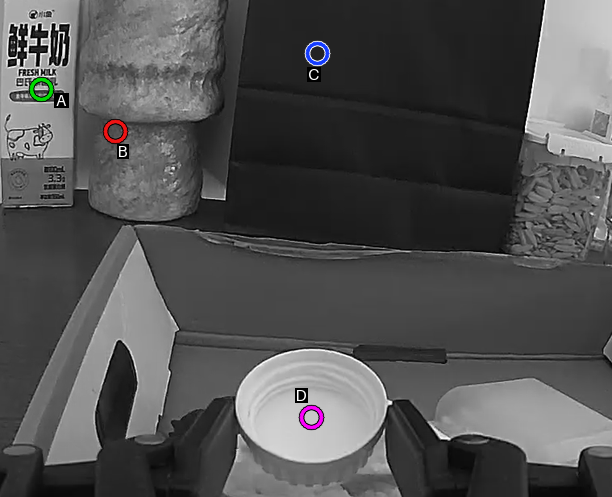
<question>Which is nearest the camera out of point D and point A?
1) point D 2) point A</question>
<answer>1)</answer>
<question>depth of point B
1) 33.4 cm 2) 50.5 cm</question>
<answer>2)</answer>
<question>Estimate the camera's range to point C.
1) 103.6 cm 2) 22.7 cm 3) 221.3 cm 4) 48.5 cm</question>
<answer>4)</answer>
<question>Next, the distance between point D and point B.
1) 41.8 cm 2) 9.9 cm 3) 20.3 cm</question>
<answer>1)</answer>
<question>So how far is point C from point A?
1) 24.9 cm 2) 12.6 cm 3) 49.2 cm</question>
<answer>1)</answer>
